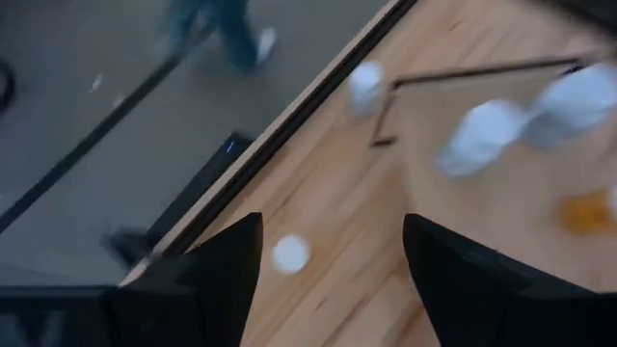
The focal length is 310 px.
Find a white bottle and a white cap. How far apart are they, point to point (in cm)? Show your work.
White bottle: at (364, 82), depth ≈ 43.4 cm
White cap: at (292, 252), depth ≈ 39.5 cm
Offset in the image plane ≈ 24.7 cm
Depth offset = 43.4 - 39.5 = 3.9 cm
Straight-line distance = √(offset in the image plane² + depth offset²) = √(24.7² + 3.9²) = 25.0 cm
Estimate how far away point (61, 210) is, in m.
1.392
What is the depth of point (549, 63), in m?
0.320
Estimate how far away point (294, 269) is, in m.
0.389
